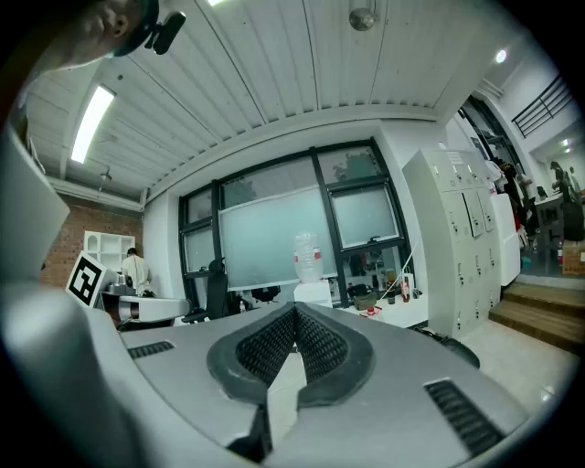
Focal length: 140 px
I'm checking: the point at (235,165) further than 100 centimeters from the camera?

Yes.

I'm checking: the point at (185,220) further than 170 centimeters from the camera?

Yes.

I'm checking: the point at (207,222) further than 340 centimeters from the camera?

No.

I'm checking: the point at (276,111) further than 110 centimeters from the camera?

Yes.

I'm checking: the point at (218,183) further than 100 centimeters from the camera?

Yes.

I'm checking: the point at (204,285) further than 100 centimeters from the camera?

Yes.

